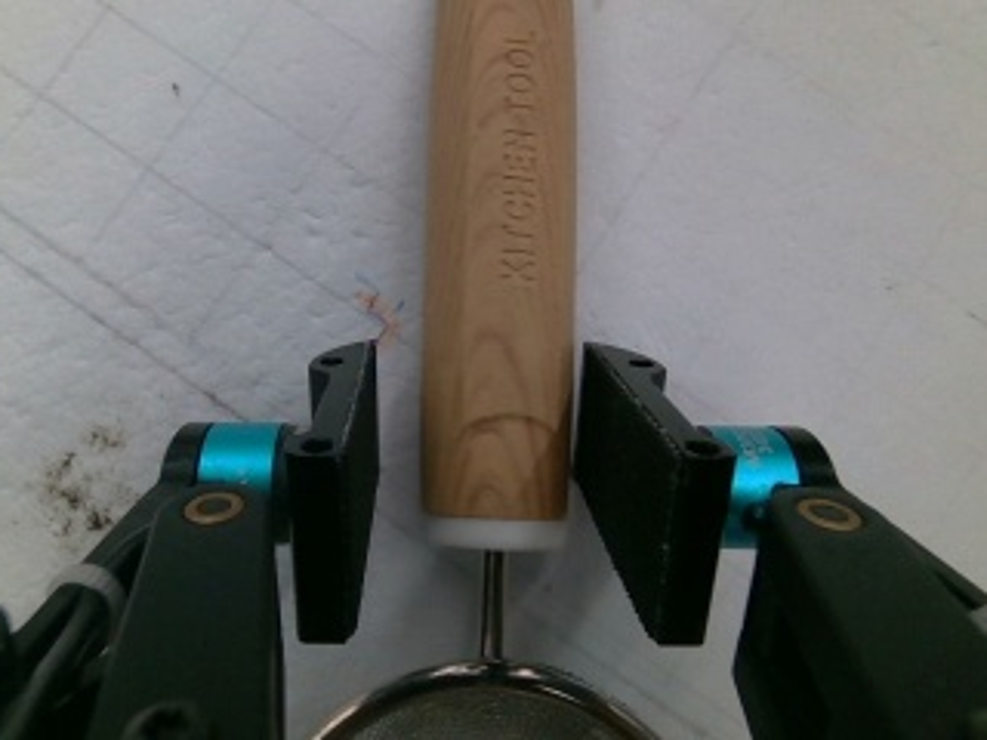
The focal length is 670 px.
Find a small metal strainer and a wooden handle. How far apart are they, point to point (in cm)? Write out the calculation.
Small metal strainer: pixel (491, 698), depth ≈ 9.0 cm
Wooden handle: pixel (501, 229), depth ≈ 8.9 cm
Difference across the image ≈ 6.3 cm
Depth difference = 9.0 - 8.9 = 0.1 cm
Total distance = √(difference across the image² + depth difference²) = √(6.3² + 0.1²) = 6.3 cm
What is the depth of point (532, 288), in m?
0.089
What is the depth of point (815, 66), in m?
0.118
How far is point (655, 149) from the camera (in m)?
0.116
